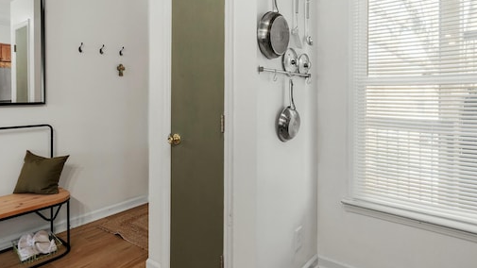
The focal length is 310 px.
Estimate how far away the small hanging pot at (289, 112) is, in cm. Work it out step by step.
Endpoints: (293, 82), (276, 133)
Physical size ≈ 31.4 cm
Size in the image = √((293 - 276)² + (133 - 82)²) = 54 px
Depth = focal length · physical size / size in the image = 310 · 31.4 / 54 = 180.3 cm
